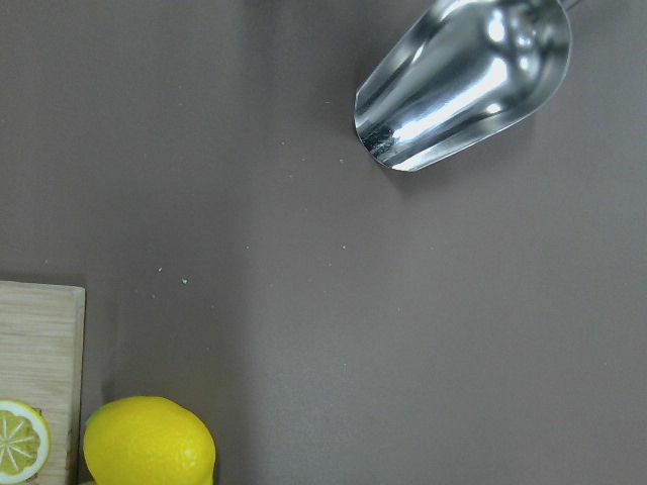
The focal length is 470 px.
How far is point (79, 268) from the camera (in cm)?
33.9
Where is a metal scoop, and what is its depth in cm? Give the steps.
Pixel: (464, 82)
Edge pixels: (354, 121), (567, 18)
Size in pixels = sqrt((567 - 354)^2 + (121 - 18)^2) = 237 px
True size ≈ 15.0 cm
Depth = focal length * true size / size in pixels = 470 * 15.0 / 237 = 29.7 cm
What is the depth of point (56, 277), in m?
0.34
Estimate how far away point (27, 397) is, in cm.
32.4
